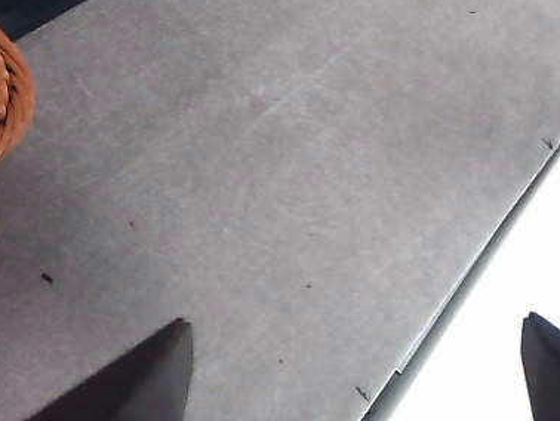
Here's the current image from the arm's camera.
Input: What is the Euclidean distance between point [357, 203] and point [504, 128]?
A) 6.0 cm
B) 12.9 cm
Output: B)
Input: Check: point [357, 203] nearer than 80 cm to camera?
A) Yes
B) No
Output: A)
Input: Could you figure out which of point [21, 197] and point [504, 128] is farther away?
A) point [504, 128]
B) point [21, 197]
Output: A)
